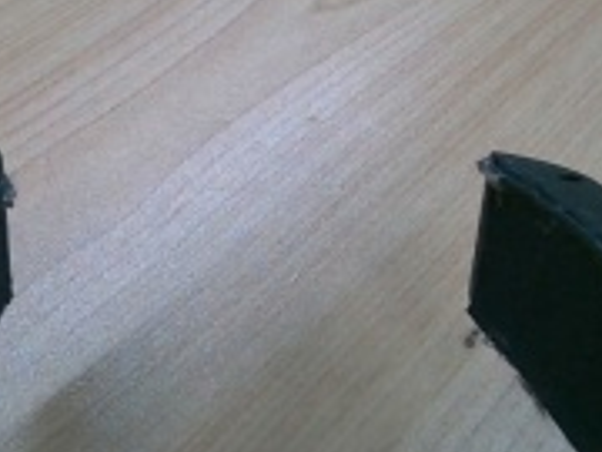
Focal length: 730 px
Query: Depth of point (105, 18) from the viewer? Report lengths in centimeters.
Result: I'd estimate 15.7 cm.
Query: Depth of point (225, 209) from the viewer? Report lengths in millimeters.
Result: The camera is 137 mm from point (225, 209).
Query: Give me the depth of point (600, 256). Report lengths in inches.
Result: I'd estimate 3.1 in.
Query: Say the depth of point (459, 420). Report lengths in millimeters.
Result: 124 mm, roughly.
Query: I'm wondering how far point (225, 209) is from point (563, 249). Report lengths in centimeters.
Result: About 6.7 cm, straight-line.
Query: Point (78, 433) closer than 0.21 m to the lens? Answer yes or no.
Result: Yes
